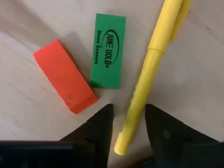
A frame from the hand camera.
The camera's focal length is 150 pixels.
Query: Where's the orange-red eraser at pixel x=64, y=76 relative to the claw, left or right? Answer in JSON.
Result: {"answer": "left"}
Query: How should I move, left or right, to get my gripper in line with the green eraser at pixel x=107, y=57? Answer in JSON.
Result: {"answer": "left"}
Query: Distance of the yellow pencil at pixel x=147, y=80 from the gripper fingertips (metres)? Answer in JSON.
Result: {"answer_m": 0.027}
